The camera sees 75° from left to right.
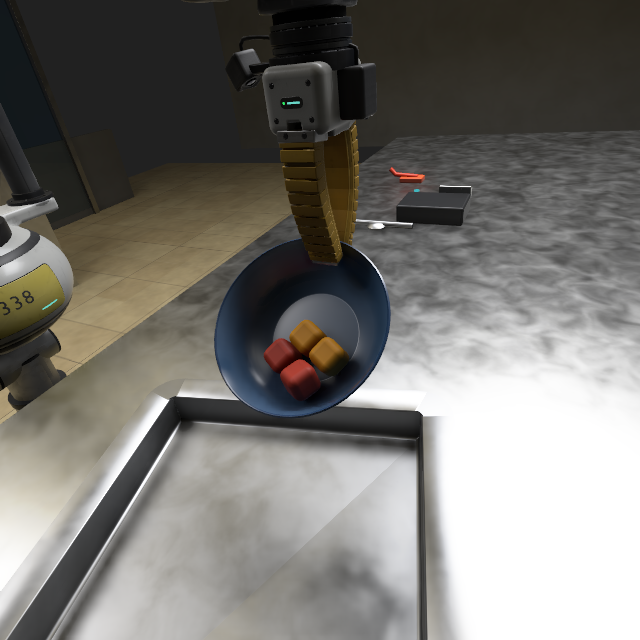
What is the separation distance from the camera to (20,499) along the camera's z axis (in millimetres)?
515

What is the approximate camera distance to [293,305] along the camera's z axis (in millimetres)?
455

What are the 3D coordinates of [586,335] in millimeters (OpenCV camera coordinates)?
(429, 25, 668)

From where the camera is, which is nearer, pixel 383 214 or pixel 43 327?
pixel 43 327

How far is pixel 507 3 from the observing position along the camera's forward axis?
4806mm

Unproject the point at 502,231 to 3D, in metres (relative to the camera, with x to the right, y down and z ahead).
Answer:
(0.459, -0.222, 1.042)

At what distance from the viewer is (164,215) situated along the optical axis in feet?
14.634

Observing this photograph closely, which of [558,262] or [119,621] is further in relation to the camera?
[558,262]

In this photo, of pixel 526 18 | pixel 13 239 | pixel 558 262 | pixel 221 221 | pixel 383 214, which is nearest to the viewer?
pixel 13 239

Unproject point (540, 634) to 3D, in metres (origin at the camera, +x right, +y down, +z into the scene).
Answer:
(0.185, 0.264, 0.348)

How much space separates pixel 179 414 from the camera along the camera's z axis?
23.21 inches

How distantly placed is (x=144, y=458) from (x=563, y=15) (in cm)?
623.2

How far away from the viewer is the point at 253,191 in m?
4.896

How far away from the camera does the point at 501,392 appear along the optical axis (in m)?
0.583

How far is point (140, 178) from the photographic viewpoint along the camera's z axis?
6.136 meters

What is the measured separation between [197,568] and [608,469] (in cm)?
45.8

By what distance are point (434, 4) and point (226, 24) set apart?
10.264 feet

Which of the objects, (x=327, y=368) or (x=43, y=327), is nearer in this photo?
(x=327, y=368)

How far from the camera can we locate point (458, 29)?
5.127 meters

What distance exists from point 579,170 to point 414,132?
5.104 meters

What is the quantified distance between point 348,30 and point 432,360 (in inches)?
18.65

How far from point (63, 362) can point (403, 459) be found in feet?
7.834

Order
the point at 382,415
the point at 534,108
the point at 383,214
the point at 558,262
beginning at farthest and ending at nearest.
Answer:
the point at 534,108 > the point at 383,214 > the point at 558,262 > the point at 382,415
